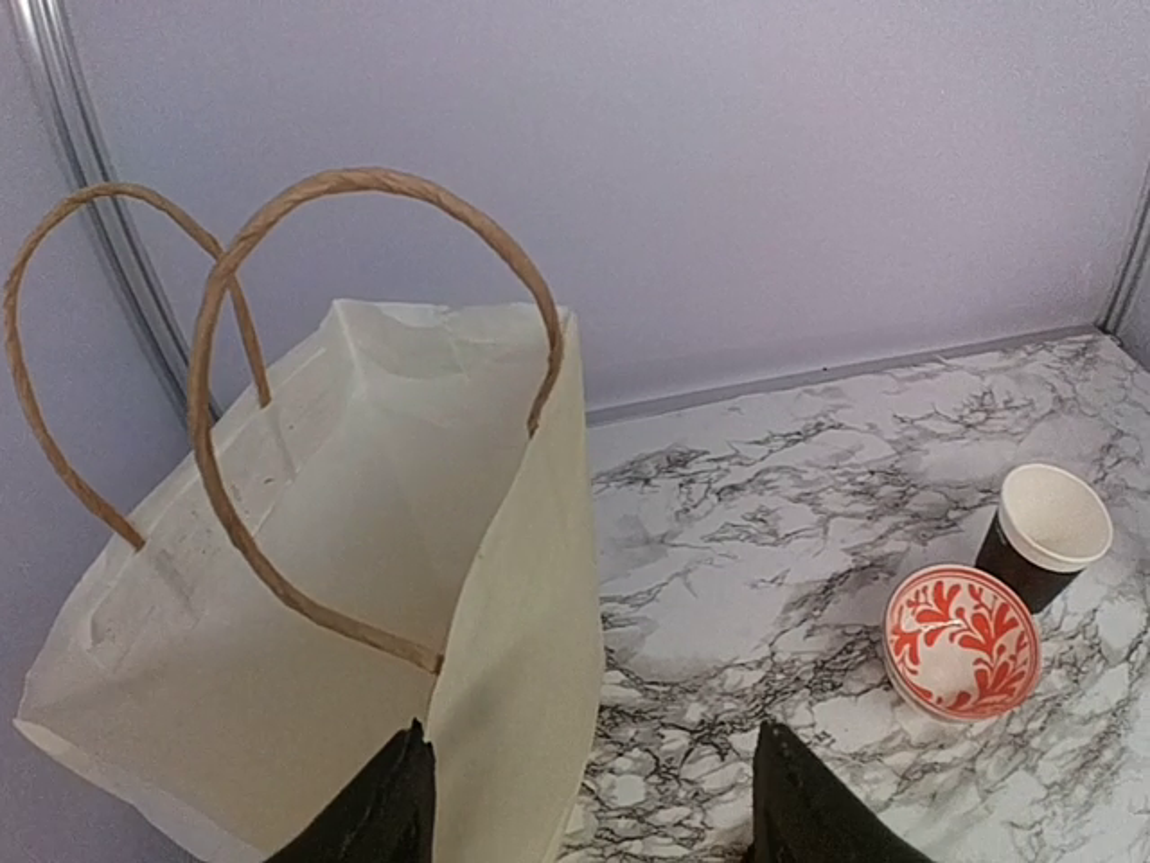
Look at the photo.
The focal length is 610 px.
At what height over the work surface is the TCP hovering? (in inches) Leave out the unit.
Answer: 11.1
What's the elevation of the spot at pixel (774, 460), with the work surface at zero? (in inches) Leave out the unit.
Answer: 0.0
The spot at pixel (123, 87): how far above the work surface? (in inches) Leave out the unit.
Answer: 15.7
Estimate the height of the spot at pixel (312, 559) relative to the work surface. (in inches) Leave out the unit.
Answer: 7.7
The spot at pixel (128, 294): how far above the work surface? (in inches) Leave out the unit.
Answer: 9.0
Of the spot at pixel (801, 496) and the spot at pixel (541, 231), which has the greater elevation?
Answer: spot at pixel (541, 231)
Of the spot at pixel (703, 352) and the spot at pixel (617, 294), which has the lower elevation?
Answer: spot at pixel (703, 352)
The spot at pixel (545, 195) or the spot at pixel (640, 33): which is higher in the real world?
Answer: spot at pixel (640, 33)
